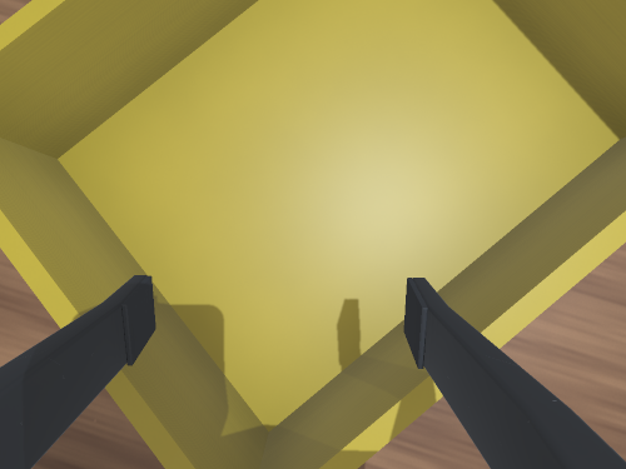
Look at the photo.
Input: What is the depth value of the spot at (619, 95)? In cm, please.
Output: 22.9
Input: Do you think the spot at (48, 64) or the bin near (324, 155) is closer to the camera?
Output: spot at (48, 64)
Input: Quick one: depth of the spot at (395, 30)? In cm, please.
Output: 25.2
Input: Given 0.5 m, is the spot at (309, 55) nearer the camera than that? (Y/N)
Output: Y
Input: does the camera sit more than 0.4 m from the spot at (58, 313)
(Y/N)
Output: N
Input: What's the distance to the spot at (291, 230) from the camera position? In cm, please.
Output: 24.7
